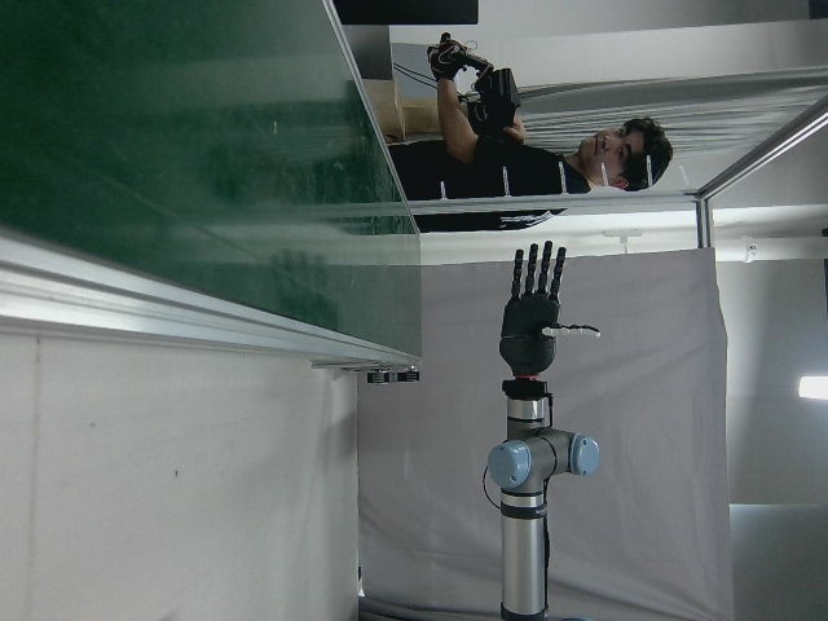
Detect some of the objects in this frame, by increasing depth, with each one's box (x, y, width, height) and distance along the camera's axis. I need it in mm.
black glove: [499, 241, 66, 135], 1187 mm
grey fabric backdrop: [358, 250, 374, 371], 1484 mm

